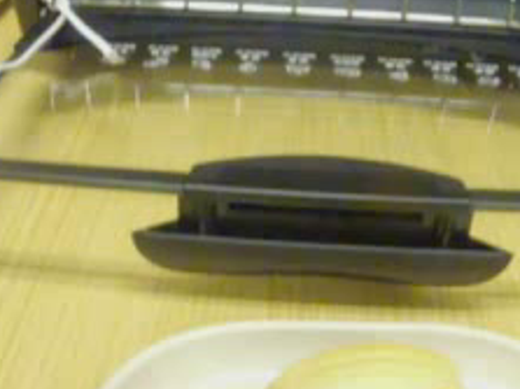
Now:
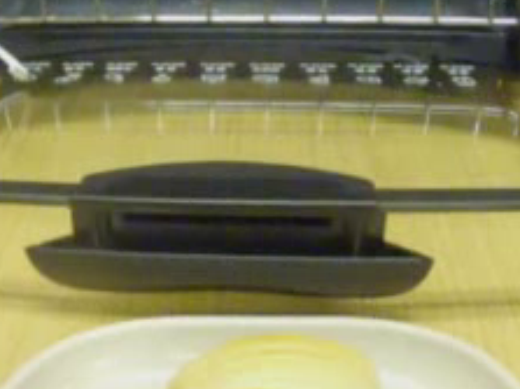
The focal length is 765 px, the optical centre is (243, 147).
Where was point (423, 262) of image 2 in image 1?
[503, 256]
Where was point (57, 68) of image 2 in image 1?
[143, 52]
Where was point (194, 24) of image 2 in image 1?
[278, 14]
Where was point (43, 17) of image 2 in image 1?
[128, 0]
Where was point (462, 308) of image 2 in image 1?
out of view
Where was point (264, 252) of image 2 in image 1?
[357, 243]
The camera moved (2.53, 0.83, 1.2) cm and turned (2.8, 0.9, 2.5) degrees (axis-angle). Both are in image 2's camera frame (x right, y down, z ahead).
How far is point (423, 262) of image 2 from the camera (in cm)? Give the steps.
Match in image 1: (503, 256)
Lens distortion: too large to triangulate
Estimated depth ≈ 19.3 cm
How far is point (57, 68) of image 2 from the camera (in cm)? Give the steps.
Match in image 1: (143, 52)
Lens distortion: too large to triangulate
Estimated depth ≈ 33.1 cm
